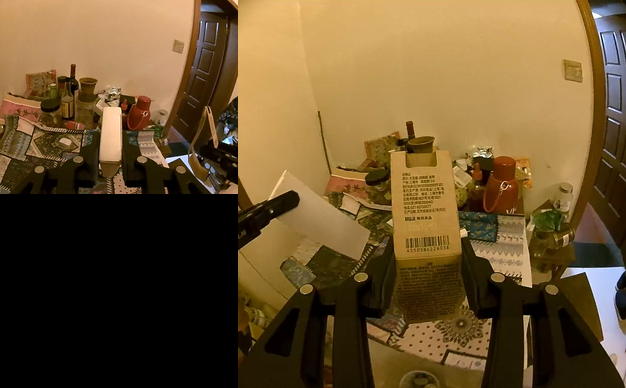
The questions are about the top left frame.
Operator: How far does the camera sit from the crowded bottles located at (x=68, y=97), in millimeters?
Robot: Looks like 624 millimeters.
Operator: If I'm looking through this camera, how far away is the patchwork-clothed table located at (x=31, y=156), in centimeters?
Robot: The camera is 38.4 centimeters from the patchwork-clothed table located at (x=31, y=156).
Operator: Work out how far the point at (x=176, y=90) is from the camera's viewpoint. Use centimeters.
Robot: Looks like 96.7 centimeters.
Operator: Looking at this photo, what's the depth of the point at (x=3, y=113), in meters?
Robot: About 0.454 meters from the camera.
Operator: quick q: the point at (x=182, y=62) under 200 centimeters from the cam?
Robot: yes
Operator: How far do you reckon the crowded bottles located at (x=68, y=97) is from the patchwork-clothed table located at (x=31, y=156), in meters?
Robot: That's roughly 0.346 meters.
